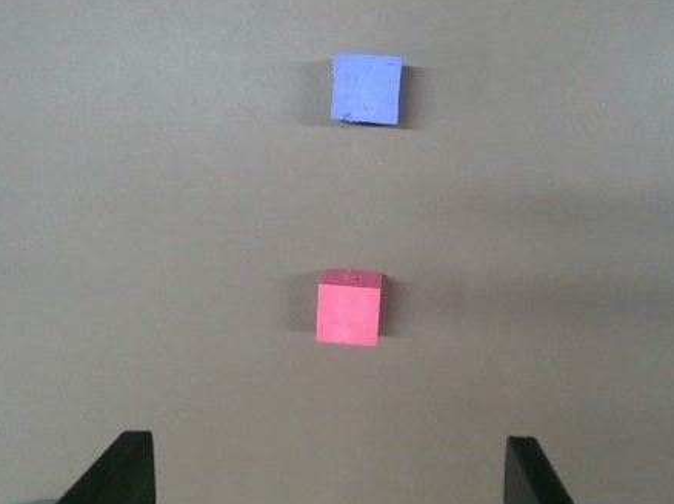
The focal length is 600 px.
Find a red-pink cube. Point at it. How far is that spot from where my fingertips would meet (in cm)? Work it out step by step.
Where the fingertips would meet: at (330, 469), depth ≈ 16.4 cm
Red-pink cube: at (351, 309), depth ≈ 57.7 cm
Forward = object depth − fingertip depth = 57.7 − 16.4 = 41.3 cm
Right of the fingertips ≈ -0.5 cm
Down from the fingertips ≈ 0.0 cm
Total distance = √(forward² + right² + down²) = √(41.3² + (-0.5)² + 0.0²) = 41.3 cm
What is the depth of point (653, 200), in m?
0.599
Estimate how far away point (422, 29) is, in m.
0.576
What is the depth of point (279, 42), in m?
0.585
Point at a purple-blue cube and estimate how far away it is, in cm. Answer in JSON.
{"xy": [365, 88], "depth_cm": 53.4}
